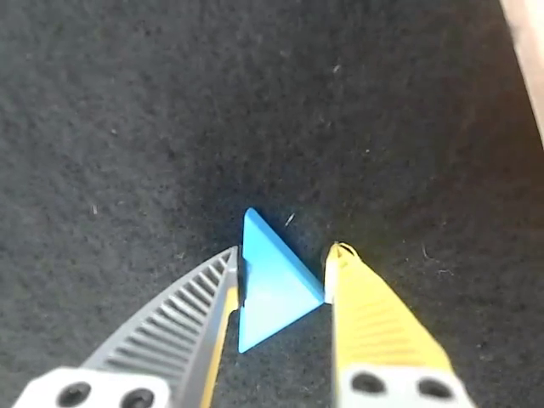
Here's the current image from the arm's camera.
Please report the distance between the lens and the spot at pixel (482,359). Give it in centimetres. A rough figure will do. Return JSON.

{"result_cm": 16}

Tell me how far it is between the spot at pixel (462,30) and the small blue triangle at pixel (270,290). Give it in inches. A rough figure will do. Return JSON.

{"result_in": 4}

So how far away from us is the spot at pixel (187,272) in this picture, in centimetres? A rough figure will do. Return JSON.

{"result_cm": 14}

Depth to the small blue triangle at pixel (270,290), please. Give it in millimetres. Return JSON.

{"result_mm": 126}

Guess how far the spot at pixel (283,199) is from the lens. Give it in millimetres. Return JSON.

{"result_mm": 129}

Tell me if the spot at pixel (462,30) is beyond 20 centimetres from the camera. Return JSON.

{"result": false}

